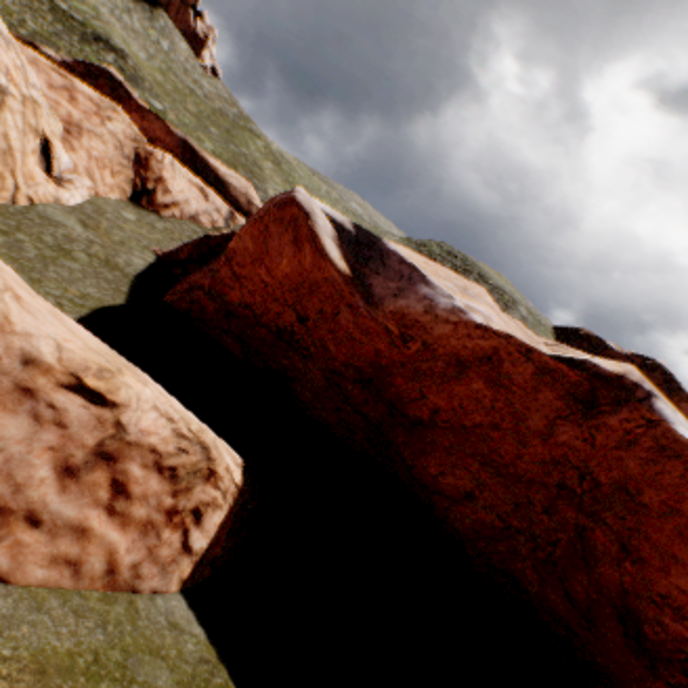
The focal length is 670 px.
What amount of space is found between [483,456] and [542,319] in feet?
165

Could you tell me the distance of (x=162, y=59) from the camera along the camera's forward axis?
205 ft

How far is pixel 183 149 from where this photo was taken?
3656 centimetres

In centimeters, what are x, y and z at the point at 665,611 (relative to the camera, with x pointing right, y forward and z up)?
(703, 1470, -592)

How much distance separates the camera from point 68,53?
148 feet

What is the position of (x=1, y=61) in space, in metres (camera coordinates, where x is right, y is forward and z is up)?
(-11.01, 21.83, 8.91)

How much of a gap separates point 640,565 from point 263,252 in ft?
43.1

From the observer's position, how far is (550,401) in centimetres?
1650

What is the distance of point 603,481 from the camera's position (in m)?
15.8

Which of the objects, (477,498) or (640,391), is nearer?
(640,391)

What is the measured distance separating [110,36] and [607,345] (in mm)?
49078

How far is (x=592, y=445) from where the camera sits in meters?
15.9

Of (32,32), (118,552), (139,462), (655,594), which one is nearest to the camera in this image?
(118,552)

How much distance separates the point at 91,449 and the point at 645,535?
11.9 m

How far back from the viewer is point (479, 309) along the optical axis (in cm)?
1898

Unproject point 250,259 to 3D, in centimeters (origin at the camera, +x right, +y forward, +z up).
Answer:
(-293, 2096, 253)

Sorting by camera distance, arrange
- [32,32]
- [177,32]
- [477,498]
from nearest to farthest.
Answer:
[477,498] < [32,32] < [177,32]

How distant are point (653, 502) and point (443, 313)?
6.56 m

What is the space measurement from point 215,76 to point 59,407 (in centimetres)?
6856

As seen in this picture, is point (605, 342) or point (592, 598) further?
point (605, 342)

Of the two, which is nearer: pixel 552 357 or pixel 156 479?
pixel 156 479

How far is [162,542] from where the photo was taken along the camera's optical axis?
1148 cm

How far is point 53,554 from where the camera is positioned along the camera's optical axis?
10.1 m
